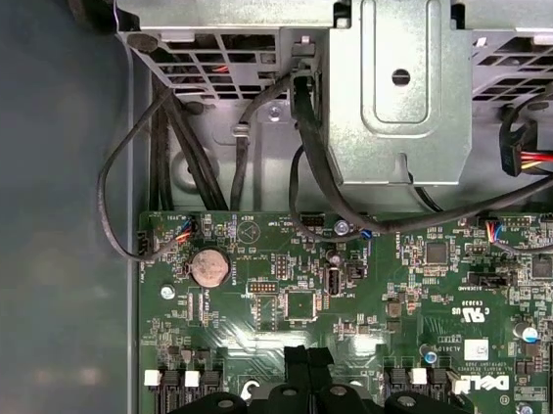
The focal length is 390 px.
> Estimate the real-world distance between the metal drive cage at (400, 69) and the point at (441, 153). (in millimeters) Number only.
31
> how much further back is the coin battery at (209, 266) compared to the metal drive cage at (400, 69)
(in millimeters) Number only.
75
> what is distance of the point at (222, 322) to the camera
(in millimeters) Number only.
210
> I need to know: is the point at (529, 89) nearer the camera than the point at (441, 153) is? Return a boolean.
false
> Using depth, how far is the coin battery at (209, 266) from the point at (222, 322)? (in millimeters) Number only.
32
> Can you tell how far the point at (186, 317) is from the camera? (in millimeters) Number only.
211
> From this vantage point, how far off is the point at (194, 126)? (in millimeters) Number only.
229
